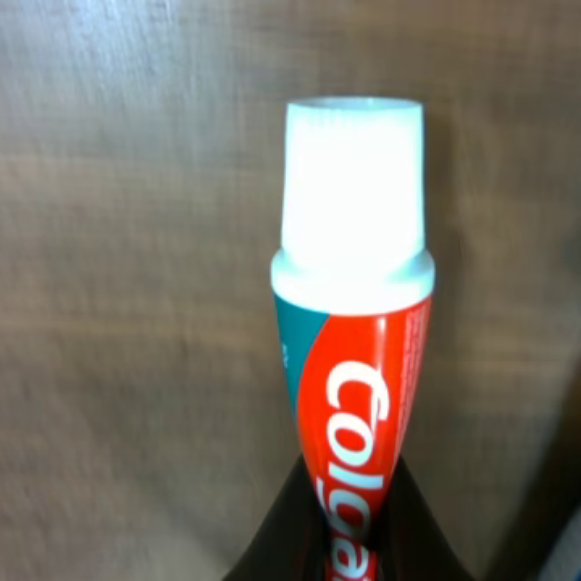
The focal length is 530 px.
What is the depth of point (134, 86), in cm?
7.7
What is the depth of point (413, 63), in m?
0.075
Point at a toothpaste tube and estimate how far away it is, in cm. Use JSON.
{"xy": [352, 263], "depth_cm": 6.5}
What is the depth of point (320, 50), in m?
0.074
